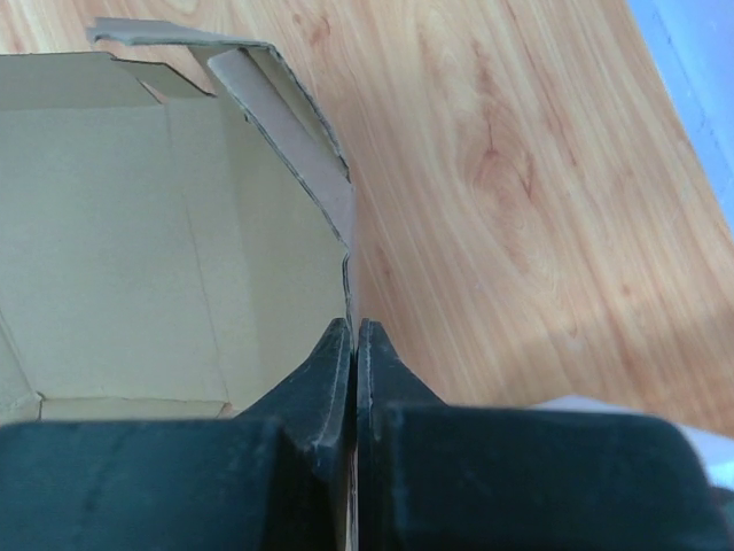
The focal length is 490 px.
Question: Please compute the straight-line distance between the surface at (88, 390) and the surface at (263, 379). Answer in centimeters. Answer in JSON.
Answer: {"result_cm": 12.4}

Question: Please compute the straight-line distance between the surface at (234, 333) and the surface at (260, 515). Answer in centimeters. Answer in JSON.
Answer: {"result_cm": 27.1}

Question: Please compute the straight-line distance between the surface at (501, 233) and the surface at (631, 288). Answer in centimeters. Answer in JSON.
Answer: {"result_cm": 10.6}

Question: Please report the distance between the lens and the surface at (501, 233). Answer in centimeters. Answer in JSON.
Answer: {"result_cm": 36.6}

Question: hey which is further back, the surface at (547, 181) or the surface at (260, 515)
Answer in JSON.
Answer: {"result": "surface at (547, 181)"}

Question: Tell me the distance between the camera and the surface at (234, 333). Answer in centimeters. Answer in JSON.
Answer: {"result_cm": 29.3}

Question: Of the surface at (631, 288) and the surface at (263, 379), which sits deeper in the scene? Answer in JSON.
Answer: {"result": "surface at (631, 288)"}

